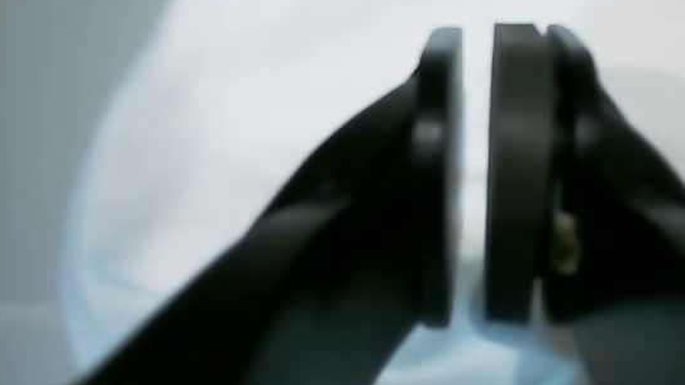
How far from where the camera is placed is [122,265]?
18.5 centimetres

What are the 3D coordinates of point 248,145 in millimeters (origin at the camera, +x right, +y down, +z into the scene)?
(-21, -12, 177)

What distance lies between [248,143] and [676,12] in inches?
4.14

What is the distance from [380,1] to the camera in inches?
6.52

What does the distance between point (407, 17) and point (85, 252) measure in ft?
0.318

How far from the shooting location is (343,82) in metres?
0.169

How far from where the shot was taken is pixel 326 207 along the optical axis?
0.084 metres

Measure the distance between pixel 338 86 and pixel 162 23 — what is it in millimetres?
48

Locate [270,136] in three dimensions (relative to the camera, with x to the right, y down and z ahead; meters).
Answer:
(-0.016, -0.014, 0.175)

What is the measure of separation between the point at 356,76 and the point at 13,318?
9.9cm

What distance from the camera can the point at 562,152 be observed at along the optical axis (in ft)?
0.303

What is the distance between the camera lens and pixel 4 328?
188 millimetres

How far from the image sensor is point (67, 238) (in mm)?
191

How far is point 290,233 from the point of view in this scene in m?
0.080

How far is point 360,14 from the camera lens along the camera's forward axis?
0.168 metres

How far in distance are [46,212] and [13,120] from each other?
0.026 m

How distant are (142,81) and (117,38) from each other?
0.013 meters

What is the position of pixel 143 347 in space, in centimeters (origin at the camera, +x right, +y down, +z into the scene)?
(-1.6, 1.3, 6.7)
